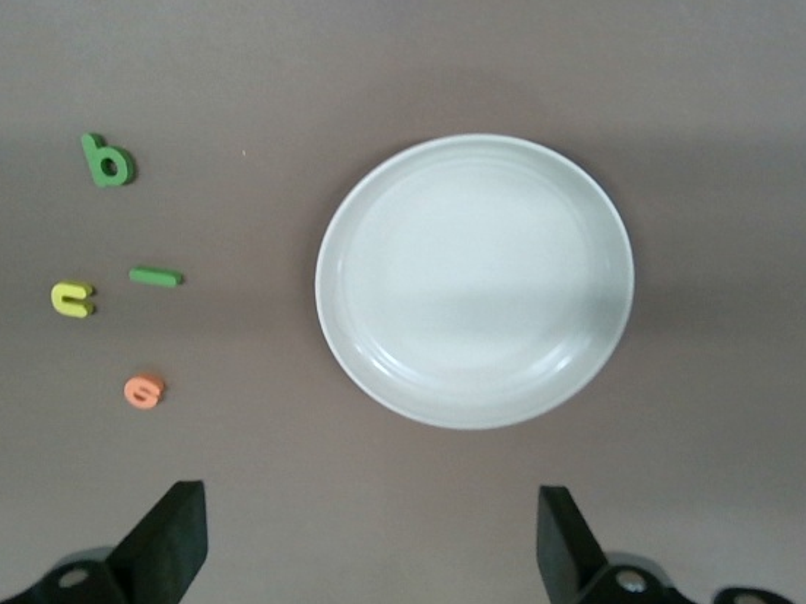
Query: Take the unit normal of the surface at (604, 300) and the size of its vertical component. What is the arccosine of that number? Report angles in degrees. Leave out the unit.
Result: 36
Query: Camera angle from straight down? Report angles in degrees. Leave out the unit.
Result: 23
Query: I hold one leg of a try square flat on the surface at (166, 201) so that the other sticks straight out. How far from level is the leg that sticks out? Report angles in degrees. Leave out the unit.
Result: 90
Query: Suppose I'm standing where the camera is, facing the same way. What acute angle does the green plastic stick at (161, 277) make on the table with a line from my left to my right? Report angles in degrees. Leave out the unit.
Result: 9
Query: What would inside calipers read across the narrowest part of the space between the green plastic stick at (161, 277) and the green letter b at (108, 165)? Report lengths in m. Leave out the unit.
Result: 0.054
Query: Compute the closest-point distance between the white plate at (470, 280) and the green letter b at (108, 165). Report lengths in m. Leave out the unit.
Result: 0.128
